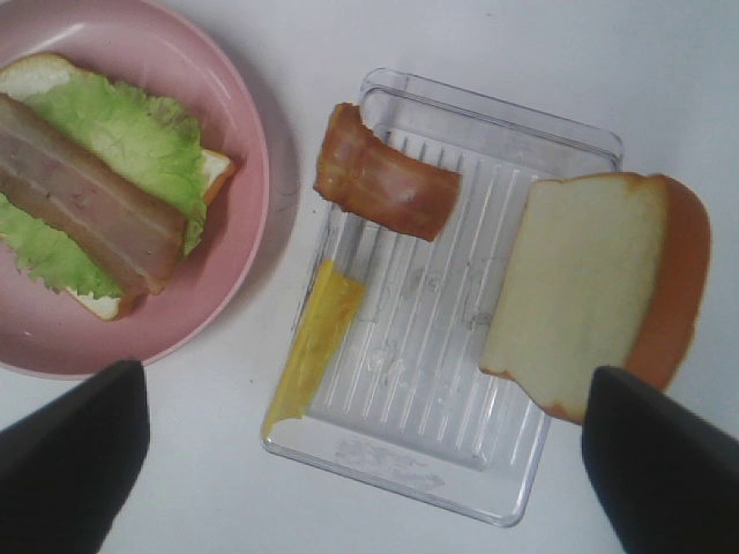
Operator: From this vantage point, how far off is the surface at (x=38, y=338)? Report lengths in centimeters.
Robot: The camera is 31.6 cm from the surface at (x=38, y=338).
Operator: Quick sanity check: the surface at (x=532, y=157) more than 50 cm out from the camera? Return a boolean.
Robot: False
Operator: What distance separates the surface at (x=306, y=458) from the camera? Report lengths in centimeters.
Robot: It's about 32.4 cm away.
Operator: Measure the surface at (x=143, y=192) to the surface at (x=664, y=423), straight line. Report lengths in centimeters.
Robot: Best guess: 26.9 cm.
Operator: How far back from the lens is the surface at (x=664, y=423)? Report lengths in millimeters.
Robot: I'd say 95 mm.
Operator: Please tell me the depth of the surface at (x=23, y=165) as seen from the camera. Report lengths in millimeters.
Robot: Around 296 mm.
